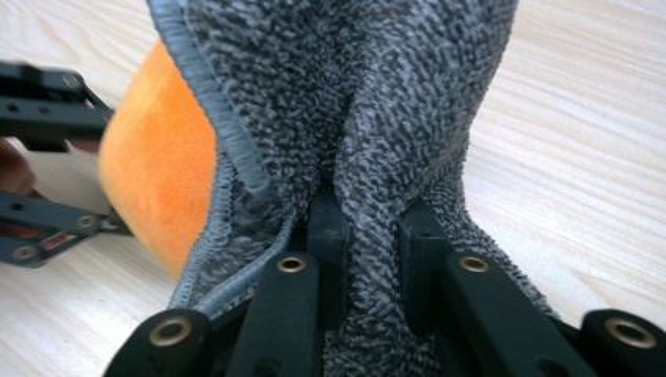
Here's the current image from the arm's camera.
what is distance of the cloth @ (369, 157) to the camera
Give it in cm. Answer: Roughly 8.0 cm.
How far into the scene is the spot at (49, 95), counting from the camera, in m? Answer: Roughly 0.157 m.
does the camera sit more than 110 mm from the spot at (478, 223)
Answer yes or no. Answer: Yes.
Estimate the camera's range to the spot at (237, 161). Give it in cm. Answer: Roughly 8.0 cm.
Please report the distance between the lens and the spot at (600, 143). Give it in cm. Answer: Roughly 21.6 cm.
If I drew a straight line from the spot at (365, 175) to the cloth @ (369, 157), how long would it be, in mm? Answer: Roughly 4 mm.
